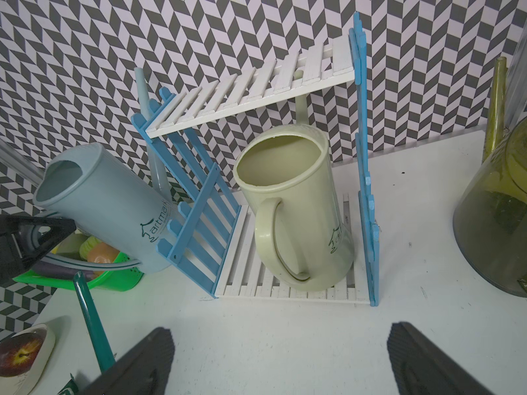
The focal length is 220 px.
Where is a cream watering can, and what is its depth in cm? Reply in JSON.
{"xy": [295, 211], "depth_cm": 23.6}
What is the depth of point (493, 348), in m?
0.258
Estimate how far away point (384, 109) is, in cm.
47.2
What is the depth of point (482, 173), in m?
0.301
